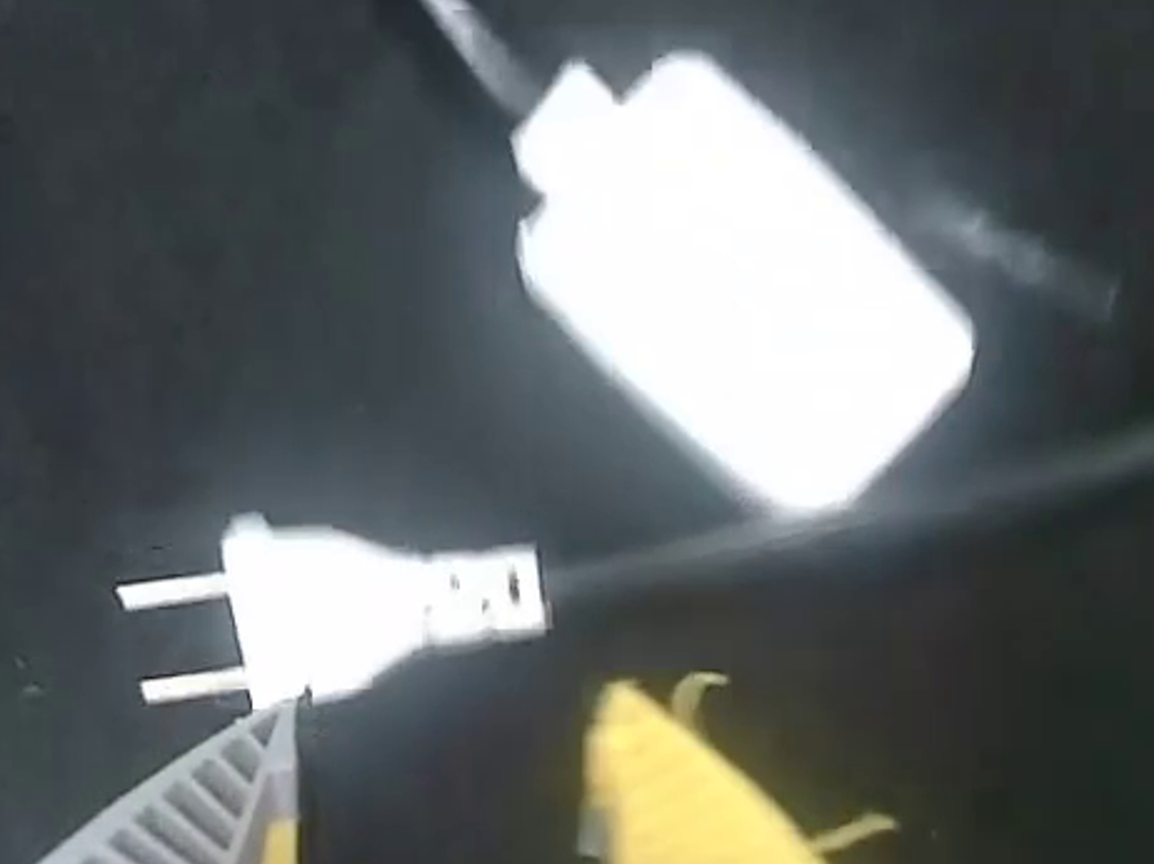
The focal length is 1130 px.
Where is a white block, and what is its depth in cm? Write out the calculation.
Location: (740, 278)
Edges: (547, 98), (900, 451)
Apparent size = √((900 − 547)² + (451 − 98)²) = 499 px
Actual size ≈ 6.2 cm
Depth = focal length × actual size / apparent size = 1130 × 6.2 / 499 = 14.0 cm
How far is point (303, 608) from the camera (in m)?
0.14
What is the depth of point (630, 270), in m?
0.14
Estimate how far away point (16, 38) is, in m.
0.13
